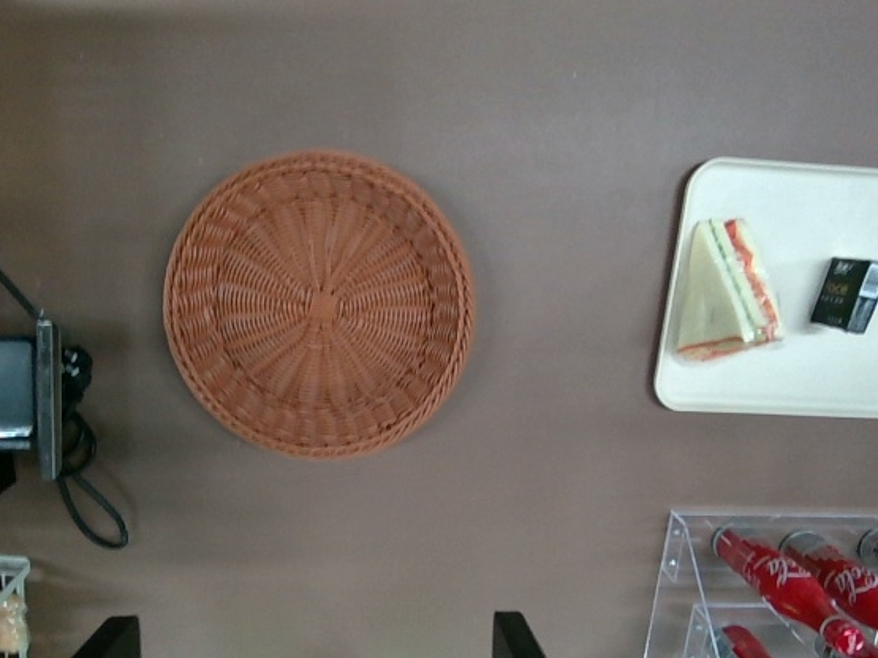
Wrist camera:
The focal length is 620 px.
Query: Robot gripper fingers open to 200 mm: is the basket near [320, 299] too wide to fit between them?
Result: yes
Query: In comparison with the sandwich, is the basket near [320, 299] positioned left or right in the photo?
Result: left
Query: Using the basket near [320, 299] as the anchor, say whether the tray near [810, 383] is right or left of it in the image.
Result: right
